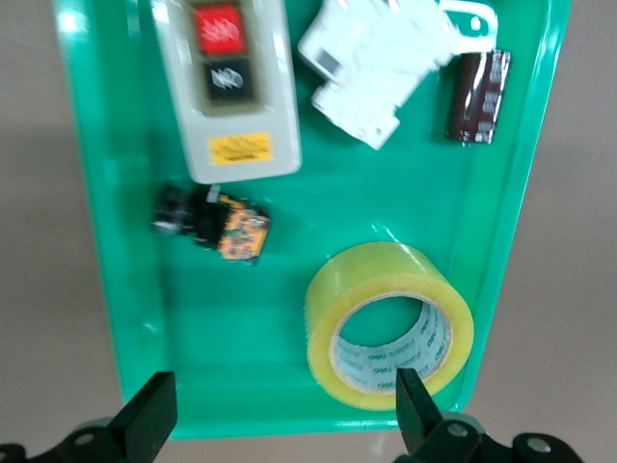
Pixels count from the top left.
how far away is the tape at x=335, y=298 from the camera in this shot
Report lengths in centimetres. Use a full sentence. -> The distance between the lens and the tape at x=335, y=298 is 23.2 centimetres.
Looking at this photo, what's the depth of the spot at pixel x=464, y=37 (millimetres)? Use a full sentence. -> The estimated depth of the spot at pixel x=464, y=37 from the camera is 223 millimetres.
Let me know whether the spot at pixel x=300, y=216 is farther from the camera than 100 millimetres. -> yes
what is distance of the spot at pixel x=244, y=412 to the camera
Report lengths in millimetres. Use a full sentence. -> From the lens, the spot at pixel x=244, y=412 is about 292 millimetres away.
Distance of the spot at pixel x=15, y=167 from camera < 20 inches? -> yes
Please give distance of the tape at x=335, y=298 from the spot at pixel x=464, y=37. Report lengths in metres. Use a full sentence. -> The 3D distance between the tape at x=335, y=298 and the spot at pixel x=464, y=37 comes to 0.177 metres.
